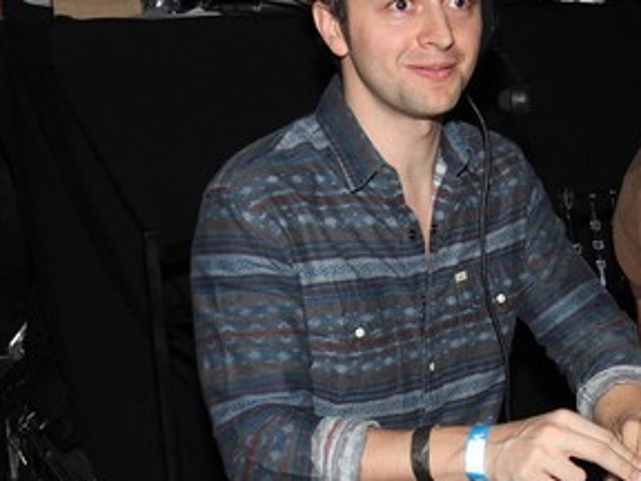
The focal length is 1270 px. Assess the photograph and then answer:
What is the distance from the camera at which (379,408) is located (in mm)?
1600

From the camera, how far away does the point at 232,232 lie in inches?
60.4

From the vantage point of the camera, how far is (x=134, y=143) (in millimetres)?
2312

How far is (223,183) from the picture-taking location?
1.58 metres

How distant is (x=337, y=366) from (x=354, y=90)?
0.37m

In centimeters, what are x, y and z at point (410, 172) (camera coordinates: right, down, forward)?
(12, -9, 167)

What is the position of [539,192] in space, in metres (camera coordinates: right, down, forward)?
(0.31, -0.07, 1.79)

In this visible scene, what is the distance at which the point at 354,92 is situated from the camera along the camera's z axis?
1.68 m

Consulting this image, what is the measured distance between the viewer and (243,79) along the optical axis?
2.40 m

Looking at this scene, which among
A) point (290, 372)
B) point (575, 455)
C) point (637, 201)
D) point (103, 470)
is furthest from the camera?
point (103, 470)

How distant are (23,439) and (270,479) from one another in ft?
4.98

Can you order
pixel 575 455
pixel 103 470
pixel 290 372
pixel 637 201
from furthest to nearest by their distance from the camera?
pixel 103 470 > pixel 637 201 > pixel 290 372 > pixel 575 455

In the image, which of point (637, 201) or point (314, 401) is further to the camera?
point (637, 201)

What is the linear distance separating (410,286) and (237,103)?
0.87 m

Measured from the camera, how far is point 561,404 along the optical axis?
263 centimetres

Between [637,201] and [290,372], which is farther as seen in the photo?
[637,201]

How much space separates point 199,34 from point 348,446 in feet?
3.83

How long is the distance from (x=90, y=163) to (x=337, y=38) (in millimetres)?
719

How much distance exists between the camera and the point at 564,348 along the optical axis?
1.70 meters

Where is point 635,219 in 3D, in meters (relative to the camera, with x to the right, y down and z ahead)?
(0.48, -0.03, 1.90)

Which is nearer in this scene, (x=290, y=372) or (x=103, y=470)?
(x=290, y=372)

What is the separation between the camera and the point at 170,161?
2351 mm

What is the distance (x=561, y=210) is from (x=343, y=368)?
1.15 metres
